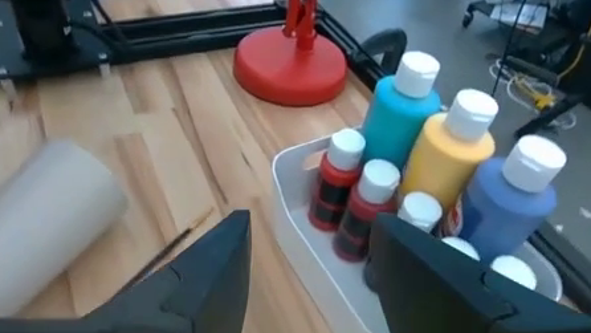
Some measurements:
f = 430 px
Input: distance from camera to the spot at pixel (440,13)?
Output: The camera is 273.4 centimeters from the spot at pixel (440,13).
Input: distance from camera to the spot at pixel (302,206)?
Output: The camera is 40.4 centimeters from the spot at pixel (302,206).
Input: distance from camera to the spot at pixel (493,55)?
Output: The camera is 244.1 centimeters from the spot at pixel (493,55).
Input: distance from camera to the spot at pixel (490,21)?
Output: The camera is 273.2 centimeters from the spot at pixel (490,21).
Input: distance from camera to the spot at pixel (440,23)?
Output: The camera is 264.5 centimeters from the spot at pixel (440,23).
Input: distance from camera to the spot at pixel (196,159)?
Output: The camera is 44.0 centimeters from the spot at pixel (196,159).
